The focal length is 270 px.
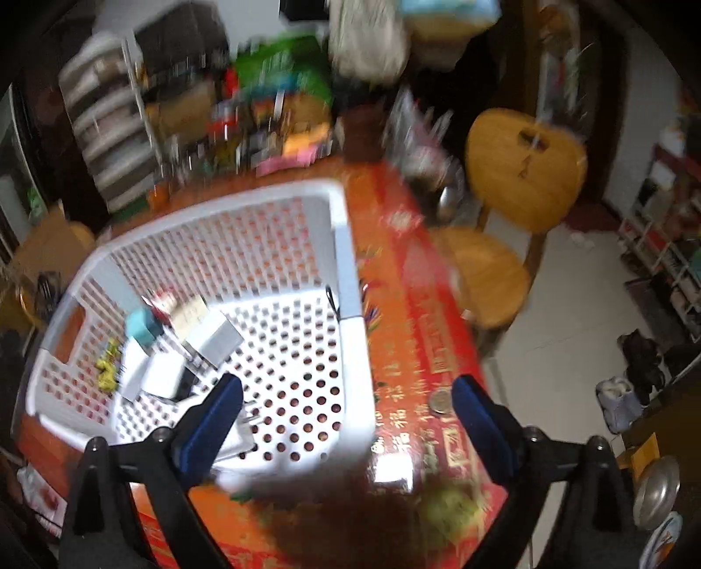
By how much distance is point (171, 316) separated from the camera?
0.259 meters

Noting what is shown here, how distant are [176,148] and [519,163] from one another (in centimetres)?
105.2

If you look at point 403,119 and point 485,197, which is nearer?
point 403,119

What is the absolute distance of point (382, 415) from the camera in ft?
0.714

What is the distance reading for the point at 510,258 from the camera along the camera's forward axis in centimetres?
84.3

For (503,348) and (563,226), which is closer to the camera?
(503,348)

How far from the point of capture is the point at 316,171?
1.833 feet

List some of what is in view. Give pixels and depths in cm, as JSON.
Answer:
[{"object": "wooden chair", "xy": [517, 210], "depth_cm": 72.6}, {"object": "coin", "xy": [440, 401], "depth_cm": 21.6}]

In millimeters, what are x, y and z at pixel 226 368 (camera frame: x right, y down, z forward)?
(-121, 69, 246)

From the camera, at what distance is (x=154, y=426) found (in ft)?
0.669

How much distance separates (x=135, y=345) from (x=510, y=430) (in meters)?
0.344

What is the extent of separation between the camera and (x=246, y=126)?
1.937 feet

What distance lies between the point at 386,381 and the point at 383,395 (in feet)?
0.044

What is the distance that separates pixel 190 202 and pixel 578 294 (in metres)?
1.864

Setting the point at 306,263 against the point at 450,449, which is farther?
the point at 306,263

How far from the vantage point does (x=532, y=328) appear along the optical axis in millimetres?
1065

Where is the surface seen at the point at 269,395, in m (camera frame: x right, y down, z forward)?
(-0.069, 0.085, 0.221)

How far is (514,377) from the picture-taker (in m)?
0.938
